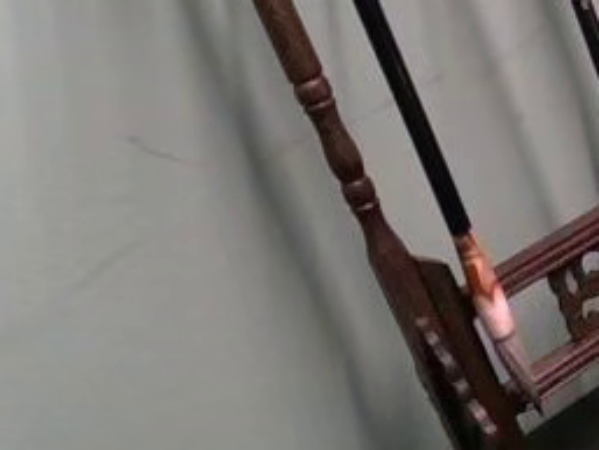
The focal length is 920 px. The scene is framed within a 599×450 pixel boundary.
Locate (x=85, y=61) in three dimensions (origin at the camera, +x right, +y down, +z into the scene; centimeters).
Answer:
(-8.0, -6.3, 36.0)

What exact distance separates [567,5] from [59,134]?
0.714ft

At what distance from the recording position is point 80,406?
40.2 cm

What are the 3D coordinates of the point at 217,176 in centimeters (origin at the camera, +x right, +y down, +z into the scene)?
(-3.2, -2.1, 38.3)

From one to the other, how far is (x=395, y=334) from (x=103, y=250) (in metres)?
0.13

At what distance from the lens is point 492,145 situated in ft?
1.31

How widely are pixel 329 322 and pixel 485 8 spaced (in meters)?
0.15

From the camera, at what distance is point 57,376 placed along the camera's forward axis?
39.6 cm

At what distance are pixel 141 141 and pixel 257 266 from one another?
0.235 feet

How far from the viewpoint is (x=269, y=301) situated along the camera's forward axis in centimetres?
40.3

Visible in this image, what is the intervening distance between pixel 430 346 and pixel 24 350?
0.17 meters

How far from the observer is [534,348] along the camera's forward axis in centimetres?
40.1

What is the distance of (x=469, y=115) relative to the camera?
1.290 ft

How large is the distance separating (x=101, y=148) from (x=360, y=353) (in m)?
0.14

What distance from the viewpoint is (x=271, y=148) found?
0.38 m

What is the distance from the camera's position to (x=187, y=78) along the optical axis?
0.37 metres

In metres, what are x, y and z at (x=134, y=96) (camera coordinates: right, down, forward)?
(-0.063, -0.051, 0.367)

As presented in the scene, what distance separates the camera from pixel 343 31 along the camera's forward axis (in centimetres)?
37.0
